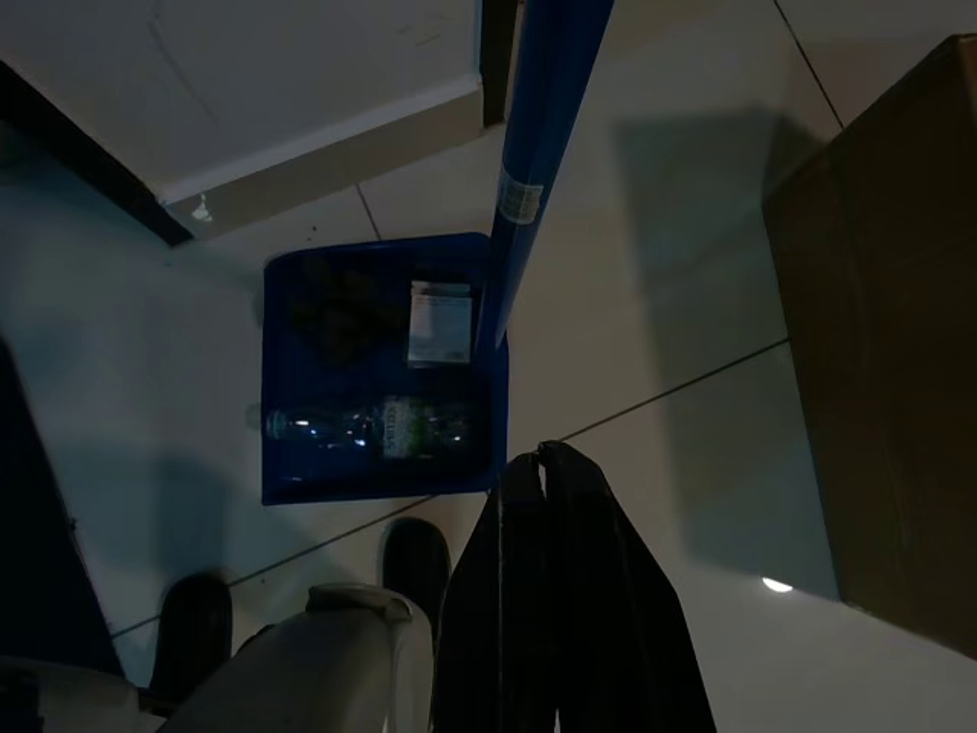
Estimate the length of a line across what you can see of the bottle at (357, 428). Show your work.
True size ≈ 20.7 cm
Opposite edges: (266, 428), (472, 428)
Size in pixels = 472 - 266 = 206 px
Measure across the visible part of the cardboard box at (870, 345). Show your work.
True size ≈ 49.4 cm
Opposite edges: (870, 107), (870, 613)
Size in pixels = 613 - 107 = 506 px
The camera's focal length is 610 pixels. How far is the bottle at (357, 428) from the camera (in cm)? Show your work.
Depth = focal length * true size / size in pixels = 610 * 20.7 / 206 = 61.3 cm
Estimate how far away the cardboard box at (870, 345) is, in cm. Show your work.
Depth = focal length * true size / size in pixels = 610 * 49.4 / 506 = 59.6 cm
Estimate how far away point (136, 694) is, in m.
0.479
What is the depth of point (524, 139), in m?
0.193
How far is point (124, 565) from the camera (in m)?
0.641
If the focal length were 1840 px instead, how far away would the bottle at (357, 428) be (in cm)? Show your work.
Depth = focal length * true size / size in pixels = 1840 * 20.7 / 206 = 184.9 cm
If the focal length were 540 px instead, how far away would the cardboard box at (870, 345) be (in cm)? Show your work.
Depth = focal length * true size / size in pixels = 540 * 49.4 / 506 = 52.7 cm
